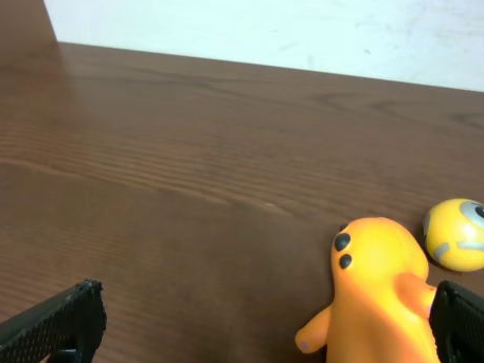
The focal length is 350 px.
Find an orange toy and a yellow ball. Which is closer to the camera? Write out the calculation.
Orange toy: pixel (372, 327), depth ≈ 18.8 cm
Yellow ball: pixel (462, 225), depth ≈ 25.5 cm
Depths: 18.8 < 25.5
Answer: orange toy
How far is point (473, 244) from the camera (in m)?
0.251
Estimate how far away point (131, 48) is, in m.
0.648
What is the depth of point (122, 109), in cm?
47.4
